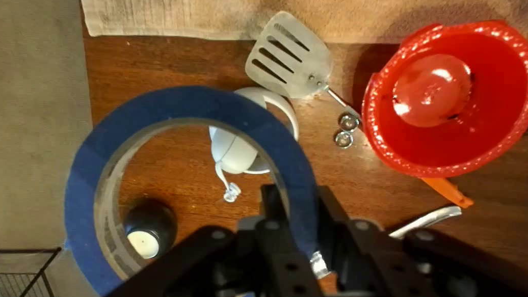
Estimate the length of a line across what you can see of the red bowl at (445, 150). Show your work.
Physical size ≈ 14.1 cm
Opposite edges: (447, 26), (458, 174)
Size in the image = sqrt((458 - 447)^2 + (174 - 26)^2) = 148 px
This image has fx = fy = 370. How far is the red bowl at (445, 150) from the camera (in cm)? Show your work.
Distance = focal length * physical size / size in the image = 370 * 14.1 / 148 = 35.2 cm
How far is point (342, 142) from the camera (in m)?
0.410
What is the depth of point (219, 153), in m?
0.304
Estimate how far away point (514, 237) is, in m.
0.439
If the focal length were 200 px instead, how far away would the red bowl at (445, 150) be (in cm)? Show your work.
Distance = focal length * physical size / size in the image = 200 * 14.1 / 148 = 19.1 cm
